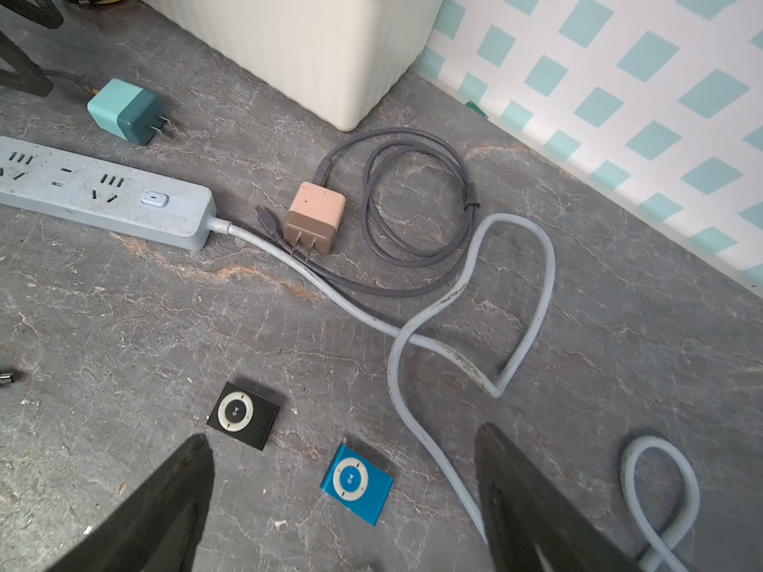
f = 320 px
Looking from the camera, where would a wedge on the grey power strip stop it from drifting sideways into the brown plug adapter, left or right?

right

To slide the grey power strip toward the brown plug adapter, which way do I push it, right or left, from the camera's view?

right

